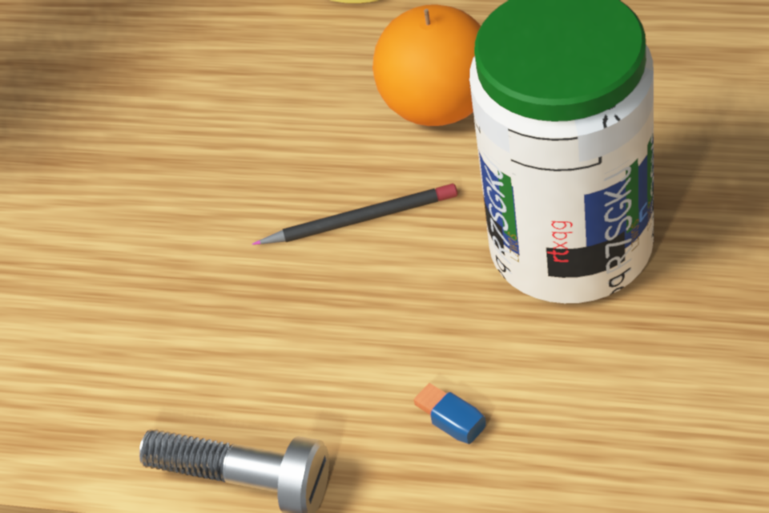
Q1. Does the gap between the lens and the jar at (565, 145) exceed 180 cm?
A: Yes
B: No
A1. B: No

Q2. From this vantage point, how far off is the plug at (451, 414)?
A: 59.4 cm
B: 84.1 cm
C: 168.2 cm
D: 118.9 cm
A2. B: 84.1 cm

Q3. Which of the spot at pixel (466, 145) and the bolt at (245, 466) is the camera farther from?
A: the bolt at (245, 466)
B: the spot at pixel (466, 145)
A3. B: the spot at pixel (466, 145)

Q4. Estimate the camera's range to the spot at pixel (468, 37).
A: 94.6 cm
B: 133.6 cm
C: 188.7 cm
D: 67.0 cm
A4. A: 94.6 cm

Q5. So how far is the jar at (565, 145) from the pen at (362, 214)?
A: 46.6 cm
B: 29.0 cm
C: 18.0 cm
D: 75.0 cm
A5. C: 18.0 cm

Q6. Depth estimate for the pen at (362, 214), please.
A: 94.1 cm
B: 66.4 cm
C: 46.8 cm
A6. A: 94.1 cm

